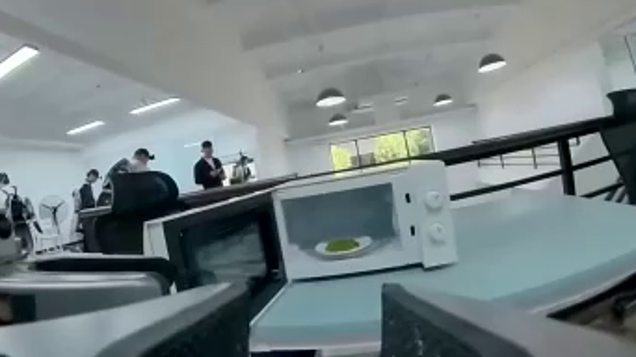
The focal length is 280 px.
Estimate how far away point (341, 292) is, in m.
0.597
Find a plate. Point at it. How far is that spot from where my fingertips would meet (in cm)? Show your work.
Where the fingertips would meet: at (289, 275), depth ≈ 10.7 cm
Plate: at (363, 240), depth ≈ 75.7 cm
Forward = object depth - fingertip depth = 75.7 - 10.7 = 65.0 cm
Right of the fingertips ≈ 16.5 cm
Down from the fingertips ≈ 22.1 cm
Straight-line distance = sqrt(forward^2 + right^2 + down^2) = sqrt(65.0^2 + 16.5^2 + 22.1^2) = 70.6 cm
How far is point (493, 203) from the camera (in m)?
1.119
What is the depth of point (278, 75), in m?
5.478
